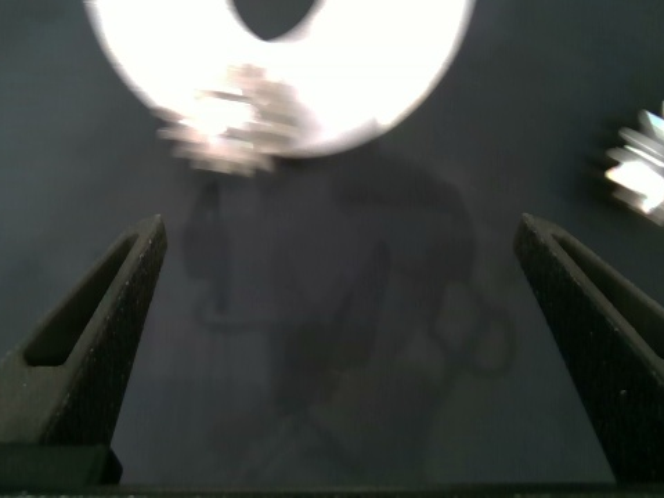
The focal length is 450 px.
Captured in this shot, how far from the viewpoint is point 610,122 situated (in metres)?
0.191

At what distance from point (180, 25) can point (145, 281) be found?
11.5 cm

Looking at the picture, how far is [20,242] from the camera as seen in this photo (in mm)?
205

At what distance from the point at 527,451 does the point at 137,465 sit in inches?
8.56

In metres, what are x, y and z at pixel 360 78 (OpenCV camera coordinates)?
(0.011, -0.067, 0.178)

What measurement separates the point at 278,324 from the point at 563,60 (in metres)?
0.167

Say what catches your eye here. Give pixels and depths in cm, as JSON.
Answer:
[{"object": "seated gear", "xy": [238, 118], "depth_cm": 15.5}, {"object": "disc", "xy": [404, 83], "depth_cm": 18.1}]

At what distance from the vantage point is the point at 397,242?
8.18 inches

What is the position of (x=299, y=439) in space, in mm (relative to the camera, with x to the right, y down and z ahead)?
(-18, 104, 244)

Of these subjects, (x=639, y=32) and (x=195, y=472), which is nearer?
(x=639, y=32)

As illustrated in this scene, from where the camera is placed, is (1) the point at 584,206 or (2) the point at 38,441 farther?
(1) the point at 584,206

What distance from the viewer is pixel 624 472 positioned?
8.7 centimetres

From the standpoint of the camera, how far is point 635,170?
0.176m

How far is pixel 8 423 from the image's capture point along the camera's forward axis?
0.204ft

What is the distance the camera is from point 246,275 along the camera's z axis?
8.37 inches

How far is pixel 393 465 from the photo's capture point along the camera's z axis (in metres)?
0.250

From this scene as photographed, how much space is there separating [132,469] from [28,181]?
170 millimetres

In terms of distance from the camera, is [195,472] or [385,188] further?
[195,472]
